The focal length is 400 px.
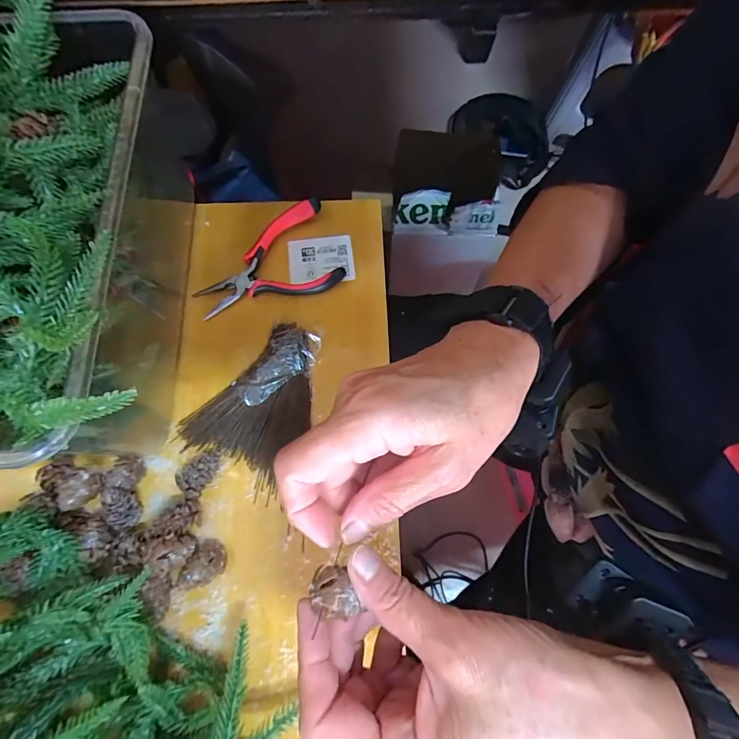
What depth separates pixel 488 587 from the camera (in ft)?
1.309

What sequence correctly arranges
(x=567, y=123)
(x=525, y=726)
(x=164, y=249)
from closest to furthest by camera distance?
(x=525, y=726) < (x=164, y=249) < (x=567, y=123)

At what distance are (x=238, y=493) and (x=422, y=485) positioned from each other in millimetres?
185

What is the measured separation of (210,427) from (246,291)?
0.402ft

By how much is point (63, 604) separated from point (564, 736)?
0.817 ft

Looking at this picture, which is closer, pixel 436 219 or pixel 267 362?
pixel 267 362

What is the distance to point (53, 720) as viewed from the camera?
0.247 metres

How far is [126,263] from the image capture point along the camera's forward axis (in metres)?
0.341

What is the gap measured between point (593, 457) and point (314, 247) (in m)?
0.291

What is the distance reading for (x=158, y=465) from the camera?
312mm

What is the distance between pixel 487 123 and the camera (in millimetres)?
1077

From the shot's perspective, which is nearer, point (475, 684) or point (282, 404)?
point (475, 684)

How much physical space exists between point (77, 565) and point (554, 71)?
1.409 metres

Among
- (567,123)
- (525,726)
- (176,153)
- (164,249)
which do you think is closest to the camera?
(525,726)

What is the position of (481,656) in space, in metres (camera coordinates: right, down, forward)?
(0.043, 0.109, 0.154)

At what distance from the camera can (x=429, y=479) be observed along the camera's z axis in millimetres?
175

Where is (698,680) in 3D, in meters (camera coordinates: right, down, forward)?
(0.142, 0.134, 0.174)

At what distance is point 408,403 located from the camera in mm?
169

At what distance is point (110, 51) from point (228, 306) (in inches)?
7.73

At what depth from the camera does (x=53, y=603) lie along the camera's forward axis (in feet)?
0.721

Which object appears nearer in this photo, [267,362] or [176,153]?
[267,362]

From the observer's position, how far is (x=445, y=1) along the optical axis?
28.2 cm

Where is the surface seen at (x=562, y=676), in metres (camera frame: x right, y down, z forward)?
(0.073, 0.116, 0.153)
